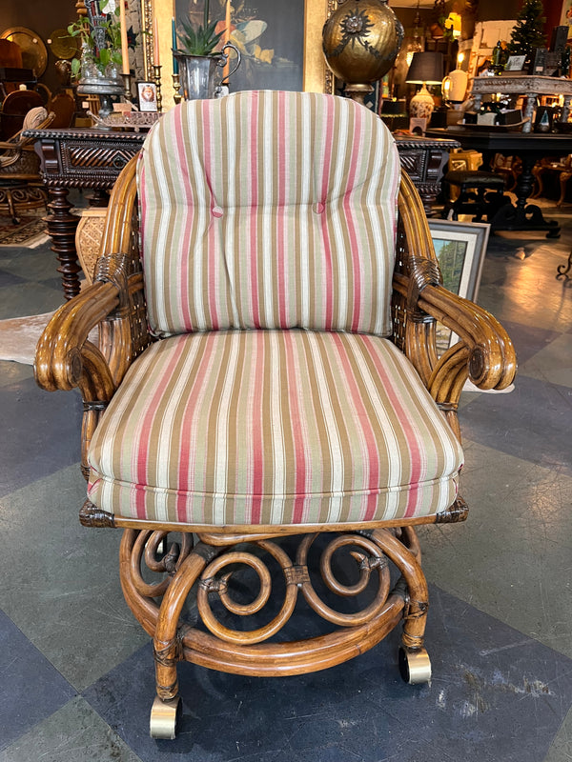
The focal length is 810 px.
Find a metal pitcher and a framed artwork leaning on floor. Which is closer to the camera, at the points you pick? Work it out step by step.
Metal pitcher: at (204, 73), depth ~ 205.8 cm
Framed artwork leaning on floor: at (459, 263), depth ~ 247.6 cm
Depths: 205.8 < 247.6
Closer: metal pitcher
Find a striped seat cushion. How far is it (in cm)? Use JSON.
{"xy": [272, 432], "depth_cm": 132.1}
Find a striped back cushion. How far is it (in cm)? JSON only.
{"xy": [268, 214], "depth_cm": 162.5}
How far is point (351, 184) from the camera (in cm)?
161.9
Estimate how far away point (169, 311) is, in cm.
158.9
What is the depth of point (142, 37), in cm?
244.4
